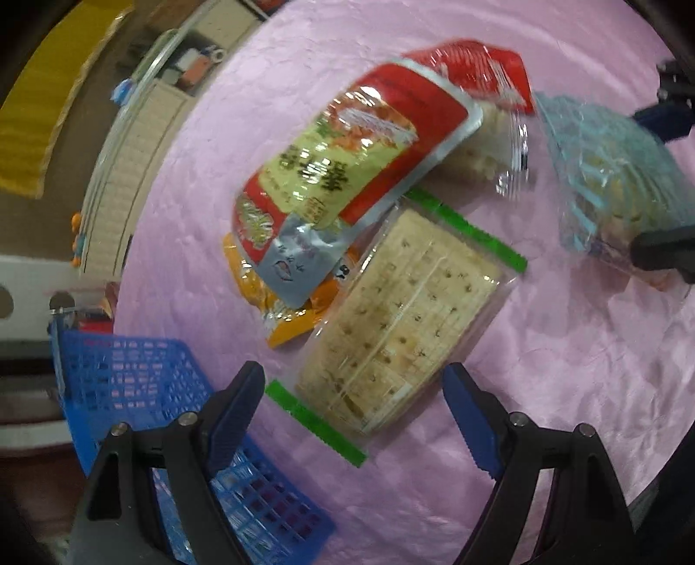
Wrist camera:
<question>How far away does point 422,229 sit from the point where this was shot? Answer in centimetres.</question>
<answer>Approx. 11.3 cm</answer>
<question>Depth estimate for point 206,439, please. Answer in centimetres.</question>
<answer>Approx. 6.1 cm</answer>
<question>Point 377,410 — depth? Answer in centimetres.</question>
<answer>Approx. 12.3 cm</answer>
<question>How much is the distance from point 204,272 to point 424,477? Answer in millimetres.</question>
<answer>Approx. 222 mm</answer>
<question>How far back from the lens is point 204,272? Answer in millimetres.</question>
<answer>Approx. 202 mm</answer>
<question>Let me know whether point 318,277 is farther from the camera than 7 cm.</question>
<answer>Yep</answer>
